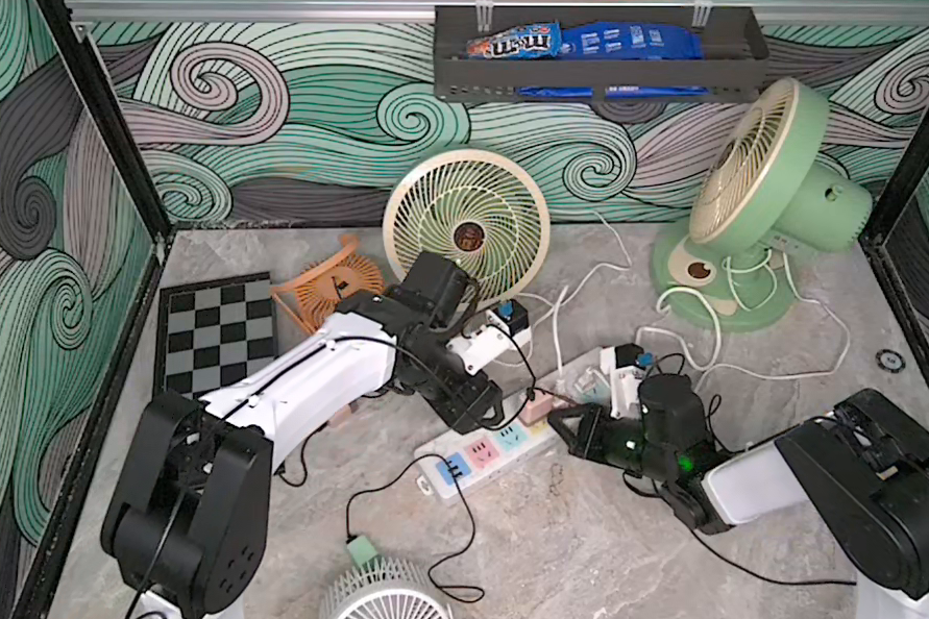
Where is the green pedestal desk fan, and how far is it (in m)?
(772, 189), 0.878 m
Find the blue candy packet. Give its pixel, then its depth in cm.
(582, 42), 94.2 cm
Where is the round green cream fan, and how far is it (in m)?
(487, 215), 1.034 m
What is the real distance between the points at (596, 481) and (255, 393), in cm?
53.1
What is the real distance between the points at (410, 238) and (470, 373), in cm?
28.4
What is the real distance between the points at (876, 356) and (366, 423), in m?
0.717
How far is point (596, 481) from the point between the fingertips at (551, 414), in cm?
10.0
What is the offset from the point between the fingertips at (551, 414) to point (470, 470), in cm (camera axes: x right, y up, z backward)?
-10.2, -6.2, 4.1
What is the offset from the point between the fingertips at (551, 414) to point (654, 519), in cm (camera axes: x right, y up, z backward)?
11.9, -11.7, 5.6
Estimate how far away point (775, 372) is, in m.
1.052
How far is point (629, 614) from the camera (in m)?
0.848
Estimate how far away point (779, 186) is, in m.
0.871
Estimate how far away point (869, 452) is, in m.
0.593
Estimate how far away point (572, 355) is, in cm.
103.9
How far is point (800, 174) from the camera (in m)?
0.870
